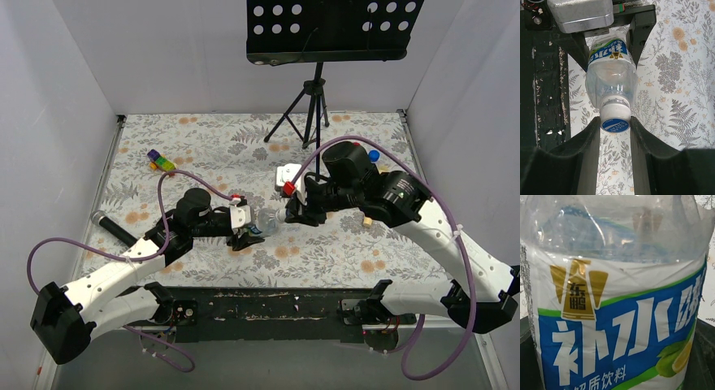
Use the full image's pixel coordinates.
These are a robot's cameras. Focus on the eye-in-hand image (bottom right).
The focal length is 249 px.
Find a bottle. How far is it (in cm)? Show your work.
Location: (621, 309)
Edges: (522, 270), (705, 270)
Size in pixels = 705 - 522 = 183 px
True size ≈ 5.3 cm
Depth = focal length * true size / size in pixels = 249 * 5.3 / 183 = 7.2 cm
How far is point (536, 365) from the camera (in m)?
0.098
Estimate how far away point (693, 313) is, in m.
0.074
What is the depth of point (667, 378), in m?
0.080
